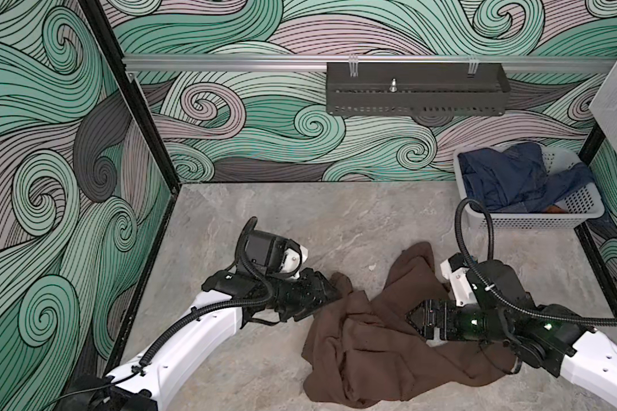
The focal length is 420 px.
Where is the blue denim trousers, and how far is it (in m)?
(515, 178), 1.149 m
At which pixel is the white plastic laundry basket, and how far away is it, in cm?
(507, 186), 113.8 cm
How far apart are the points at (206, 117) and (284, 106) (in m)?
0.215
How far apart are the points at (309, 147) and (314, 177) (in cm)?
11.6
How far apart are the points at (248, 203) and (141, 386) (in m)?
0.805
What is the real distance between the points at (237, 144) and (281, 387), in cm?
66.3
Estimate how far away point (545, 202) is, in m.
1.142
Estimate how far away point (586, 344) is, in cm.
52.1
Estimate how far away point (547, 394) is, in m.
0.852
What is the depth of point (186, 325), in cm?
51.9
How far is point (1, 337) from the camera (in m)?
0.670
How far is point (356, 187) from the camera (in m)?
1.259
